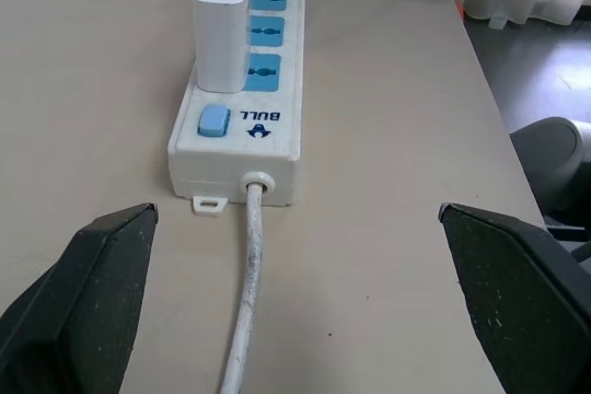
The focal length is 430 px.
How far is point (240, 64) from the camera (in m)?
0.19
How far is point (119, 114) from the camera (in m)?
0.24
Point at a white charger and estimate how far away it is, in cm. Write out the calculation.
Location: (221, 29)
Opposite edges: (194, 26), (249, 29)
Span in the image = sqrt((249 - 194)**2 + (29 - 26)**2) = 55 px
True span ~ 2.3 cm
Distance from the camera = focal length * true span / span in the image = 430 * 2.3 / 55 = 18.0 cm
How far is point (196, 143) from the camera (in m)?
0.18
